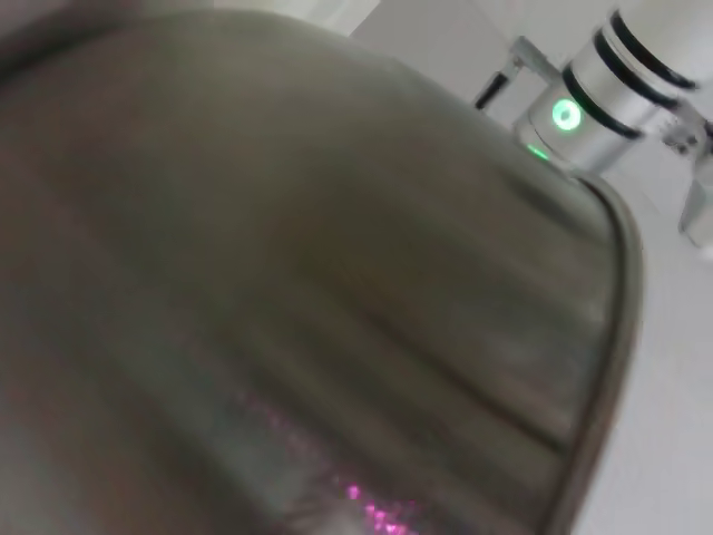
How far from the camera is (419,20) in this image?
648mm
